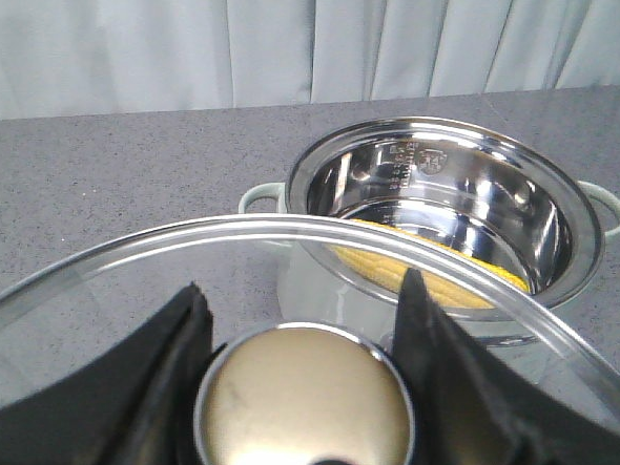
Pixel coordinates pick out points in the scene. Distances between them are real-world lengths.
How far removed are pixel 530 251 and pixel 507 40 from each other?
471 millimetres

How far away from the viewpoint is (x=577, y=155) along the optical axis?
2.266 ft

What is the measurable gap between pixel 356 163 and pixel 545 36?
49.6 centimetres

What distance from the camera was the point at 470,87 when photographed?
81.0 centimetres

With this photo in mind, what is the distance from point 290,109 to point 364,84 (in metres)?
0.119

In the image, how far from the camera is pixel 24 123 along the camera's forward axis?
69.6 cm

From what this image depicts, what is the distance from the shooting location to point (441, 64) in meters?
0.771

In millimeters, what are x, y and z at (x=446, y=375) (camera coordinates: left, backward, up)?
(-24, -93, -25)

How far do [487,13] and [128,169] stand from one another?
0.537m

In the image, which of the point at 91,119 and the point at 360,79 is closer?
the point at 91,119

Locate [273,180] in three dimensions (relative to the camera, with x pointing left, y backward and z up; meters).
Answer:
(0.044, -0.627, 0.064)

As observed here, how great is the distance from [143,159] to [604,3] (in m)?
0.695

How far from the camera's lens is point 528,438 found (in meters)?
0.069

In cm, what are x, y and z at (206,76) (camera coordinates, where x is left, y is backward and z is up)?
(14.4, -71.2, 21.8)

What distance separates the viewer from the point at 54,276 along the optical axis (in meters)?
0.167

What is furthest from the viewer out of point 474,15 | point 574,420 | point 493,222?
point 474,15

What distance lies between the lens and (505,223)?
45.3cm

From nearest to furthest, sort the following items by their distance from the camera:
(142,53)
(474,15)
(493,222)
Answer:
1. (493,222)
2. (142,53)
3. (474,15)

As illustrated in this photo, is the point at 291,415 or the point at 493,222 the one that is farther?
the point at 493,222

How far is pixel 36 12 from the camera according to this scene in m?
0.608

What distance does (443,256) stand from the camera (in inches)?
7.58

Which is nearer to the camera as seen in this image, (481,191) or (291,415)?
(291,415)

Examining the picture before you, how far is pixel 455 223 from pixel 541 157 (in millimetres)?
95
